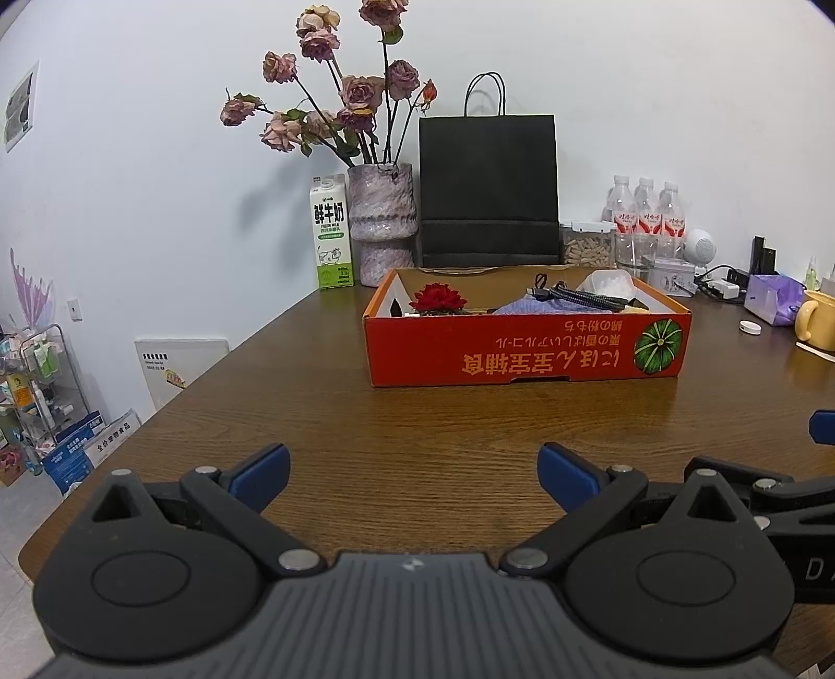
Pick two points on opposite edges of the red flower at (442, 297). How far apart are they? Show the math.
Physical span: about 5.1 cm
Edges: (415, 297), (462, 298)
Apparent span = sqrt((462 - 415)^2 + (298 - 297)^2) = 47 px
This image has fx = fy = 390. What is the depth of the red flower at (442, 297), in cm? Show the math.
Distance from the camera = focal length * physical span / apparent span = 390 * 5.1 / 47 = 42.3 cm
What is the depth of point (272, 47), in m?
0.678
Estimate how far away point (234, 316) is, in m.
0.977
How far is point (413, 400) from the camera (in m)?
0.353
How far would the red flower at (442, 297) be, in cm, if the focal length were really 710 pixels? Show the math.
Distance from the camera = focal length * physical span / apparent span = 710 * 5.1 / 47 = 77.0 cm
